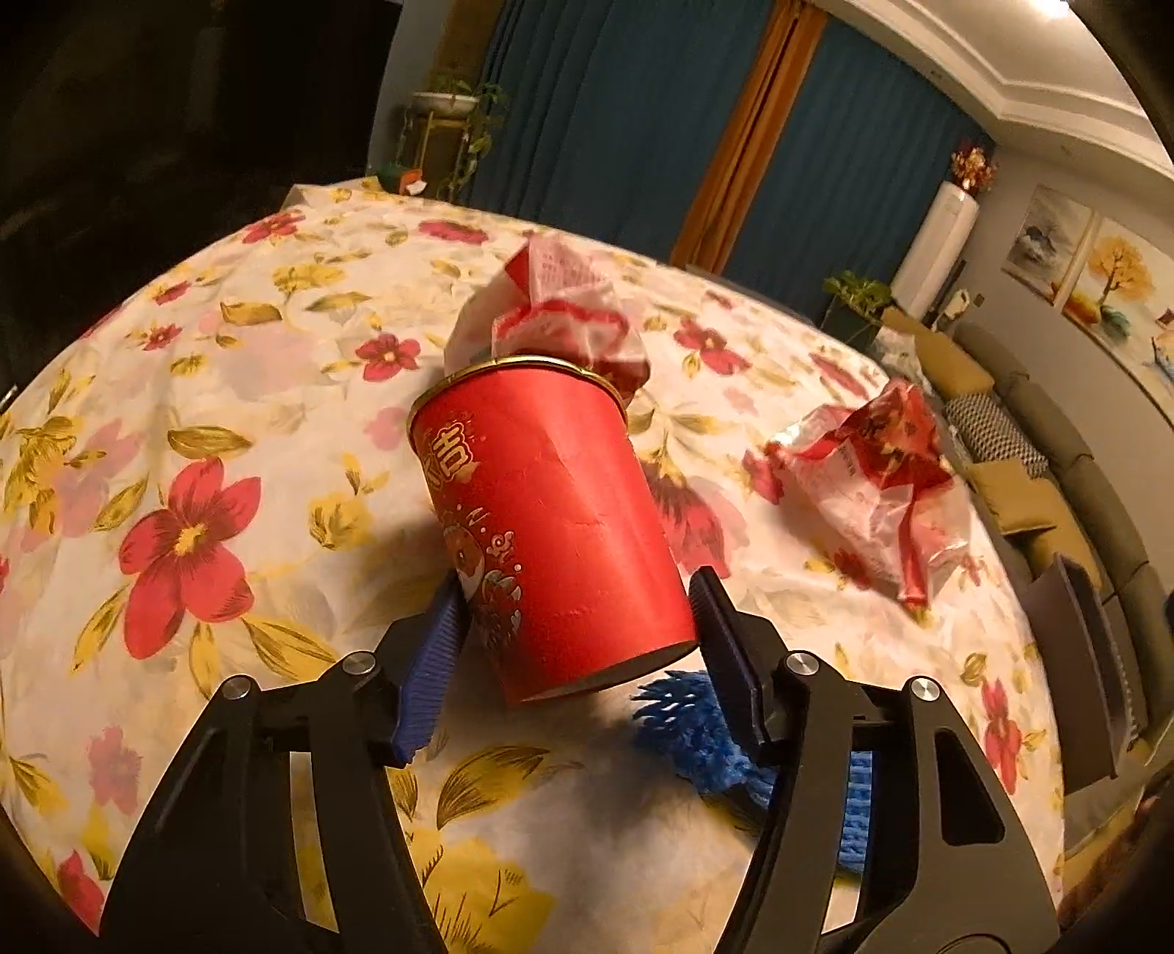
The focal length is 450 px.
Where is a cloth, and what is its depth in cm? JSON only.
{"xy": [218, 492], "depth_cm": 13.3}
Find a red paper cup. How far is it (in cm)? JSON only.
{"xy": [556, 544], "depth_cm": 9.3}
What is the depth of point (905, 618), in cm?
19.3
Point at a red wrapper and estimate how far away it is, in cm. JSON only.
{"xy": [870, 468], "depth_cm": 21.0}
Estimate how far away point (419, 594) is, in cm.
13.8
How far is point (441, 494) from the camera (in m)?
0.108
